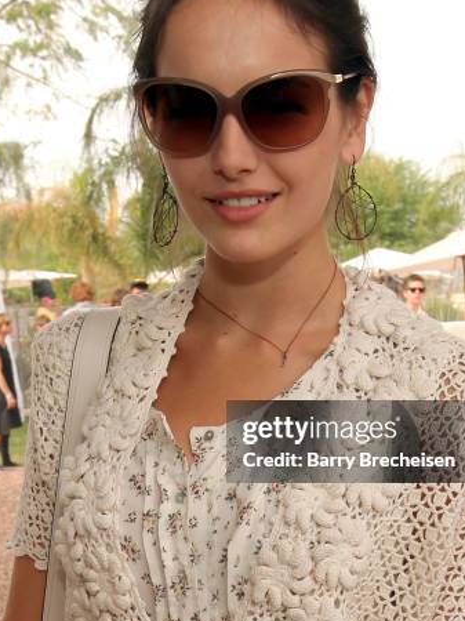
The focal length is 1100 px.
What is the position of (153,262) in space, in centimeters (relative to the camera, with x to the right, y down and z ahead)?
(-103, -62, 1441)

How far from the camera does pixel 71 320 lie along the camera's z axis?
0.93 meters

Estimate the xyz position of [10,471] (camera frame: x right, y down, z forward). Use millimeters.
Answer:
(-1968, 1424, 9808)

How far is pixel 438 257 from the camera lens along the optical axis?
481 inches

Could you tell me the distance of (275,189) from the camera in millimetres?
830

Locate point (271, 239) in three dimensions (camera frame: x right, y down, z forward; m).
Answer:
(0.03, -0.05, 0.84)

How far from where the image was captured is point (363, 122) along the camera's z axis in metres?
0.96

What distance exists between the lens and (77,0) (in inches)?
491

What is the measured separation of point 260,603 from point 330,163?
34 cm

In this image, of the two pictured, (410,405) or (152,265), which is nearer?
(410,405)

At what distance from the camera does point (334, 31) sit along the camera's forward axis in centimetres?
88

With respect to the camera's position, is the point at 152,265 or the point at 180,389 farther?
the point at 152,265

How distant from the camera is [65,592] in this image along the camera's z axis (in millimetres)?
881

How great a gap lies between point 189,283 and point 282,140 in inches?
7.8

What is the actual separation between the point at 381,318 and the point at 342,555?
191 mm

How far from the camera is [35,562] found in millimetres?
911

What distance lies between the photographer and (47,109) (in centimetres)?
1316

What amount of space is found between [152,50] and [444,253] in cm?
1166

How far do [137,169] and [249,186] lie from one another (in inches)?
18.2

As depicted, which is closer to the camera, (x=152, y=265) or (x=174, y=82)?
(x=174, y=82)

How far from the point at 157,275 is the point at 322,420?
572 inches
